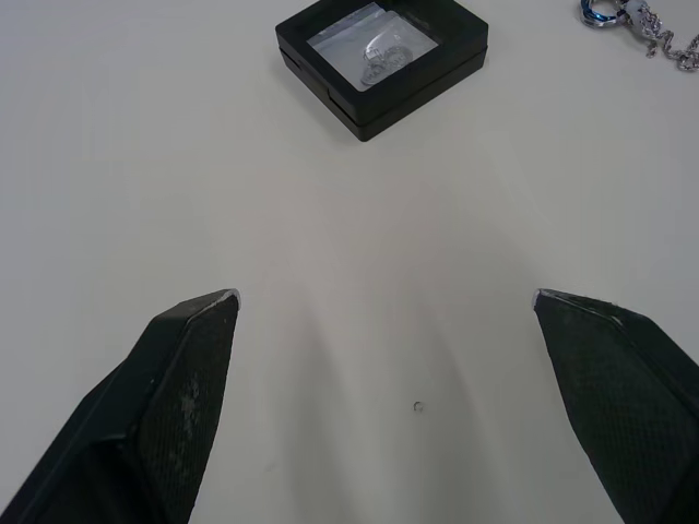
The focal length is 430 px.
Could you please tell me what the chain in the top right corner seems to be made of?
The chain appears to be made of silver-coloured metal.
quick q: pixel [333, 326] farther from cam than pixel [335, 484]?
Yes.
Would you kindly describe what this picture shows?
Two dark gripper fingers reach over a white surface that holds a black box with a clear window and, in the top right corner, part of a silver-coloured chain with a shiny blue ring.
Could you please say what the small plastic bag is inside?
Inside the black box
How far is the case located at [380, 56] from where the picture was taken?
It's about 19.2 cm away.
